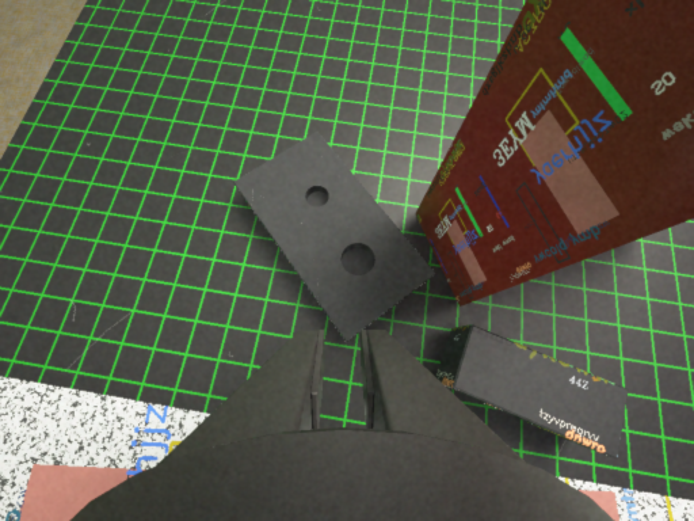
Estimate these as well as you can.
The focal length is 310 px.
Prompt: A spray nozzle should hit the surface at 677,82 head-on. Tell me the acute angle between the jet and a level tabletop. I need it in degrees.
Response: 0

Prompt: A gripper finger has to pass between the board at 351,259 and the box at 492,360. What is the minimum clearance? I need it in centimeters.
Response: 3

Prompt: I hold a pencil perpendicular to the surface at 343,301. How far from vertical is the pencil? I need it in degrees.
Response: 0

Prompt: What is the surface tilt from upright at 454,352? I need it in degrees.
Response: 0

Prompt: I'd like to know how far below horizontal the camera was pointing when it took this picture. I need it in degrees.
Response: 74

